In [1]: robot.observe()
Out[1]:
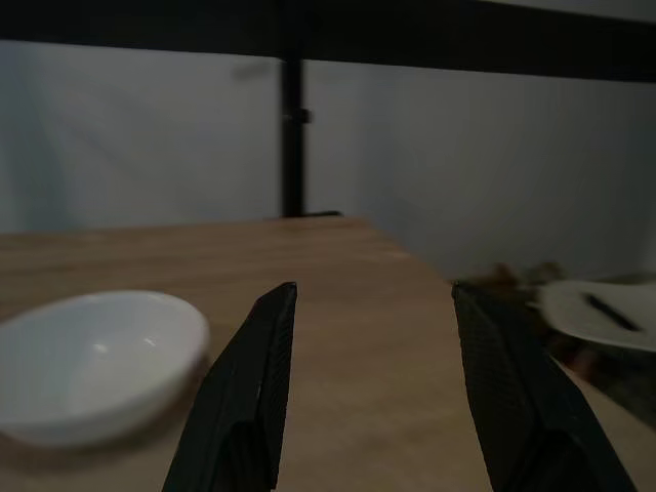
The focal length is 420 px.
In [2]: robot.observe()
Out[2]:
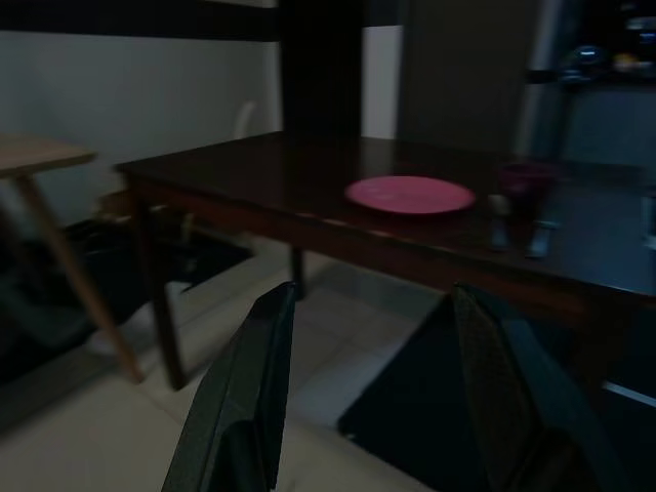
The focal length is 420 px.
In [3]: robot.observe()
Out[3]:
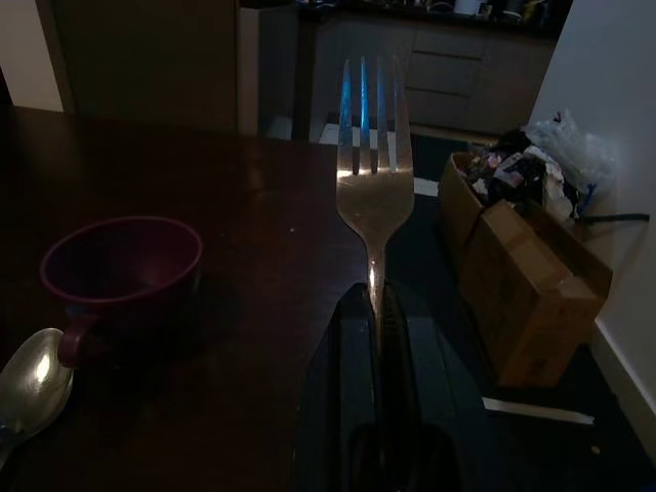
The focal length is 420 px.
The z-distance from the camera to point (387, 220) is 12 centimetres.
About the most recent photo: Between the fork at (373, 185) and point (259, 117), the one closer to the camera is the fork at (373, 185).
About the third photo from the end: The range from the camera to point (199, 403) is 7 centimetres.
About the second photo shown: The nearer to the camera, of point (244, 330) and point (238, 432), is point (238, 432).
